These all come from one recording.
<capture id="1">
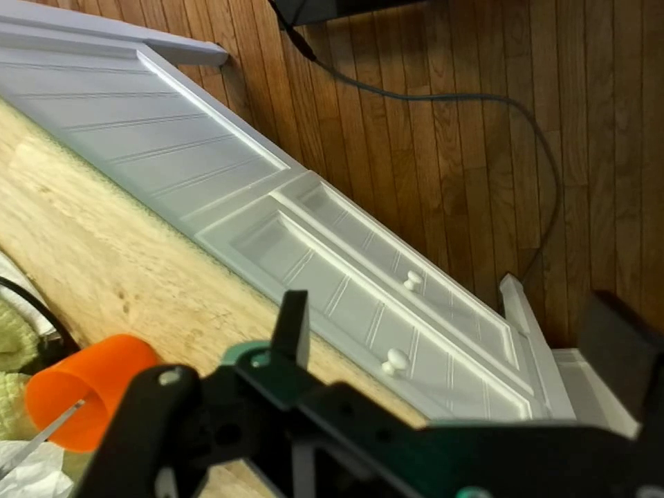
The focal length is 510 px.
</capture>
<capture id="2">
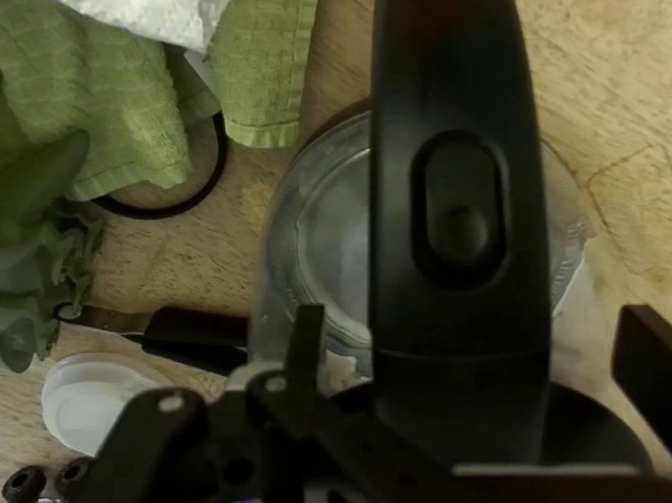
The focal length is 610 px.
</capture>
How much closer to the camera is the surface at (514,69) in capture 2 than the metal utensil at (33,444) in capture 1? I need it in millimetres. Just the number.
280
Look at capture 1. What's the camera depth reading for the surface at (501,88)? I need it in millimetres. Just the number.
1127
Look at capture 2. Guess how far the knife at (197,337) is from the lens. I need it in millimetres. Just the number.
349
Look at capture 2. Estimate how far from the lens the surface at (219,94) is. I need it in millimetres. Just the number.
261
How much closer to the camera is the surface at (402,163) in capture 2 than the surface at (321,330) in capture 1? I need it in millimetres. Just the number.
331
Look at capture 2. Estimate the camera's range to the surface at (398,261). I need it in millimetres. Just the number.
127
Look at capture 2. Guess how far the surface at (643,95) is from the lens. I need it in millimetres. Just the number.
284
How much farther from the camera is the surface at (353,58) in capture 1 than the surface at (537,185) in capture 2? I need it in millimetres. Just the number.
1057
